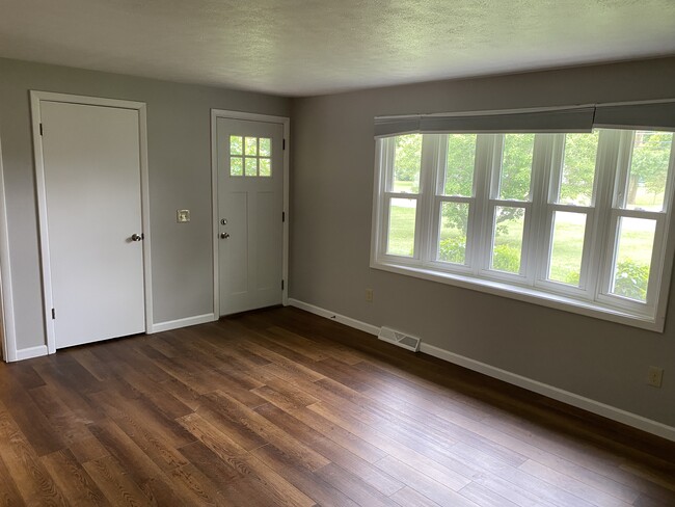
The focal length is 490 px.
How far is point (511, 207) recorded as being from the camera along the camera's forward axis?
3.63 meters

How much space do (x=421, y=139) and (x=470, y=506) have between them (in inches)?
112

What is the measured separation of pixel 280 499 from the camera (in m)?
2.29

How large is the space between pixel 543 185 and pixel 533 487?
2.00 m

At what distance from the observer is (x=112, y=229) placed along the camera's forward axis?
409 centimetres

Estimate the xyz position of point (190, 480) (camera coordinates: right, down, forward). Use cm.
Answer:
(-73, 112, 241)

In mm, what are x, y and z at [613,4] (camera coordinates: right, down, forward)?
(1091, -984, 1922)

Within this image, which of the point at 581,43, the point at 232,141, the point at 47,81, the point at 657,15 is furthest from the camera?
the point at 232,141

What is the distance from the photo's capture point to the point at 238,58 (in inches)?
124

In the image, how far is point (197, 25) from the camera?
240cm

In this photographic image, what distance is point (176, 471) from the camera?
2475 mm

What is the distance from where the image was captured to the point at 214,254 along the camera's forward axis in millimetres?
4785

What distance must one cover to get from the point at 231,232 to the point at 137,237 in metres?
0.96

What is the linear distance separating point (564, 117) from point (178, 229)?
330 centimetres

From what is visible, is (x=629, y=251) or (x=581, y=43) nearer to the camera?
(x=581, y=43)

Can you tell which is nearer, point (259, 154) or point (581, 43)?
point (581, 43)

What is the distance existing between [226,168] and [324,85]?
4.20 ft

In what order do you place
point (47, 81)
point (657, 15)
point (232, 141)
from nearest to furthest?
point (657, 15) < point (47, 81) < point (232, 141)

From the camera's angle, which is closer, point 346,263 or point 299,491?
point 299,491

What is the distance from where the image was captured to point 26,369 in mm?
3621

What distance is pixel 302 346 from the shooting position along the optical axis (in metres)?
4.28

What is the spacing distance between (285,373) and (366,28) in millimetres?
2475

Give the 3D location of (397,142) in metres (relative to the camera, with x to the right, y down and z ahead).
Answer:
(0.53, -0.98, 4.30)
